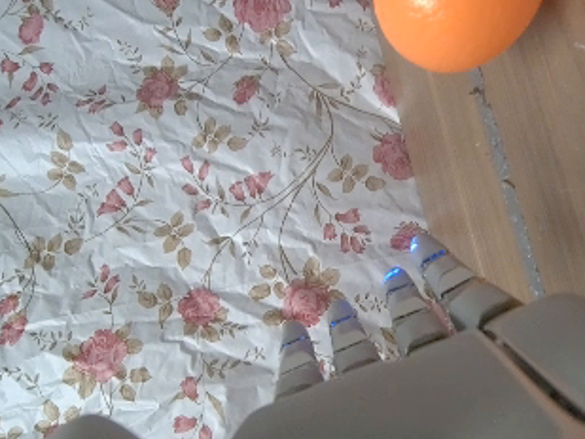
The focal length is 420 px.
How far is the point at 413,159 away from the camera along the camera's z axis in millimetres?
503

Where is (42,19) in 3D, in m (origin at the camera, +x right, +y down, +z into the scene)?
(-0.330, -0.243, 0.652)

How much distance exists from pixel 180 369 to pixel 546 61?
445 millimetres

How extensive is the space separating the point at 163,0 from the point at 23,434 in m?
0.53

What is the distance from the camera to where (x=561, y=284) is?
212mm

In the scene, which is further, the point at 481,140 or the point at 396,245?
the point at 396,245

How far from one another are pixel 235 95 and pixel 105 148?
0.582ft

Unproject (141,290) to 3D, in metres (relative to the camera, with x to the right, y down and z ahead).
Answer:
(-0.177, 0.081, 0.531)

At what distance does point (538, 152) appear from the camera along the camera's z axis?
210 millimetres

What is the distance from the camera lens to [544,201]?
21.4 centimetres

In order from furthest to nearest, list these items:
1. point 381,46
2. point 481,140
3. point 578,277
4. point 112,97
point 112,97 > point 381,46 > point 481,140 > point 578,277

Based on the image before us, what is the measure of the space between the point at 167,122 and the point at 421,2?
1.533 ft

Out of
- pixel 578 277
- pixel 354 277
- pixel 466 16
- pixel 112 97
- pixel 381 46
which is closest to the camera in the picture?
pixel 466 16

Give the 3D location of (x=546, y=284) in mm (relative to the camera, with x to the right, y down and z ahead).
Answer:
(149, 35, 229)

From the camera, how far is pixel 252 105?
579 millimetres

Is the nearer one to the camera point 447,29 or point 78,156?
point 447,29

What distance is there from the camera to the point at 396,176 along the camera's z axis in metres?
0.53

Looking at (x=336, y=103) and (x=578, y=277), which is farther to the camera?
(x=336, y=103)

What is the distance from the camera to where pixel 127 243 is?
55.6cm

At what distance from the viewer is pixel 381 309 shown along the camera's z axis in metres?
0.49

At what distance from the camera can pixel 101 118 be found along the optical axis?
1.964 feet

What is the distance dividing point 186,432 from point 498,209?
39.0 cm

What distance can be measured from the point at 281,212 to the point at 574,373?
1.579 feet
